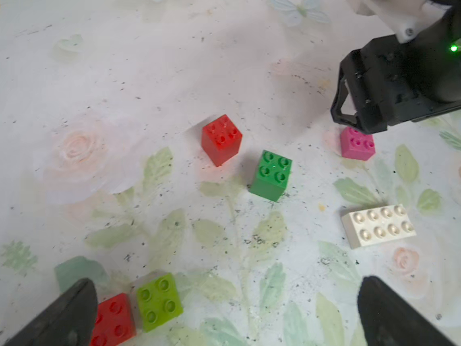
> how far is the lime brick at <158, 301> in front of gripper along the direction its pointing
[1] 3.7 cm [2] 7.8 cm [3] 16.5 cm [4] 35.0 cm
2
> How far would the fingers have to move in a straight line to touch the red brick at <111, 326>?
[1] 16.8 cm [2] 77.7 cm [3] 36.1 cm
1
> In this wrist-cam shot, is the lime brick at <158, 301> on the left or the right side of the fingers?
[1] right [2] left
2
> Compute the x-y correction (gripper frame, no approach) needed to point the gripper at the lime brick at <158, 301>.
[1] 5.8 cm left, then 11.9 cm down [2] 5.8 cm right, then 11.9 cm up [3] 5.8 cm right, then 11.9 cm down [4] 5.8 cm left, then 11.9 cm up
1
